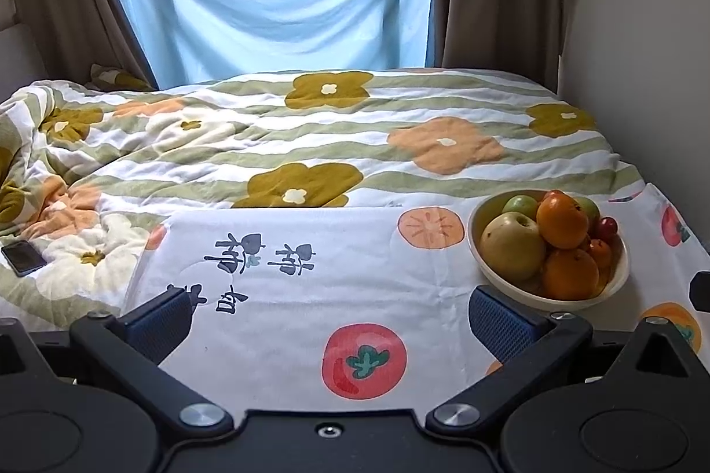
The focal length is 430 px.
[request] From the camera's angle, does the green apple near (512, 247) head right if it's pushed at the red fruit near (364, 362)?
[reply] no
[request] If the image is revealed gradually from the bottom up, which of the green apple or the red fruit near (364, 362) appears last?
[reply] the green apple
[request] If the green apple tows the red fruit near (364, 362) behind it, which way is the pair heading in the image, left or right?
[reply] right
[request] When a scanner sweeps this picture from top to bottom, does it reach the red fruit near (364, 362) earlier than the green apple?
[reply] no
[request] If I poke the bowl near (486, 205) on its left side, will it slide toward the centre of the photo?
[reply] no
